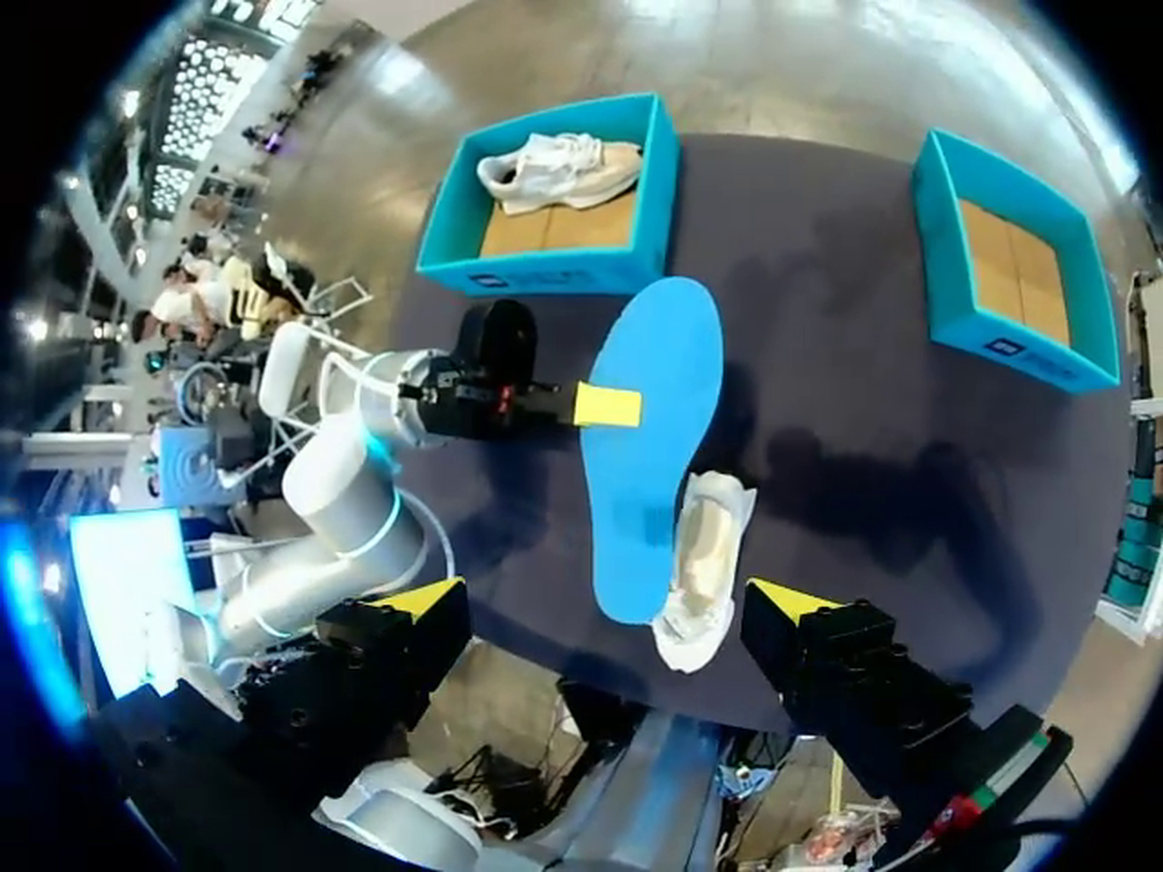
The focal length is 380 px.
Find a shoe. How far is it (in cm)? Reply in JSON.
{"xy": [578, 171], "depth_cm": 48.2}
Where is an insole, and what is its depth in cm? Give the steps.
Pixel: (660, 353)
Endpoints: (583, 432), (690, 460)
Size in pixels = sqrt((690 - 583)^2 + (460 - 432)^2) = 111 px
Real size: about 7.3 cm
Distance = focal length * real size / size in pixels = 380 * 7.3 / 111 = 25.0 cm
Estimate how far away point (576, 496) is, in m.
0.575
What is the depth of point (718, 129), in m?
1.177
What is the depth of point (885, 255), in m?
0.397
